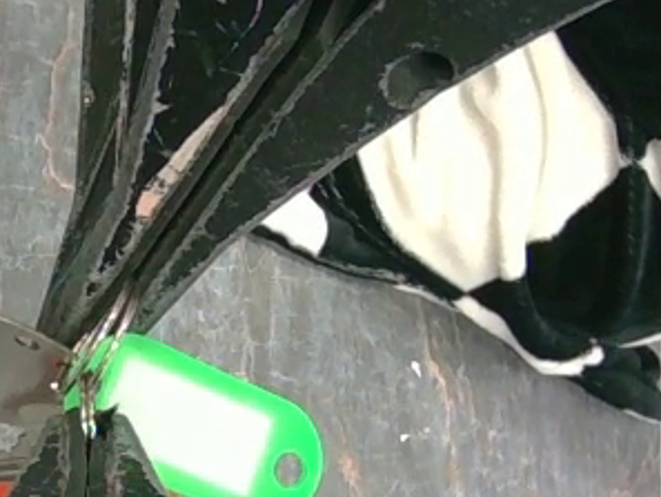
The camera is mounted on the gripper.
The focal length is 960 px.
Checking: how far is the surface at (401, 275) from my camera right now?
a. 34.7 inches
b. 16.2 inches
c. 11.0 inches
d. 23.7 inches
d
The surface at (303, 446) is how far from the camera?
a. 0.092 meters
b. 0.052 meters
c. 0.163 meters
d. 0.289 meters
c
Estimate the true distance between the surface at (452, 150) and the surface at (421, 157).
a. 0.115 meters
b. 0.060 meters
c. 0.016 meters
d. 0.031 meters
c
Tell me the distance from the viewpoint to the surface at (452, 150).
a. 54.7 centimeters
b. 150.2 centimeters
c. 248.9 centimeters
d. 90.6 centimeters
a
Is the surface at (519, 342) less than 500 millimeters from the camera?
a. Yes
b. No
b
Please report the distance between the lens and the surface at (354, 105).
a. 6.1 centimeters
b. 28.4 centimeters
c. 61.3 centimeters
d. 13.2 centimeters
d
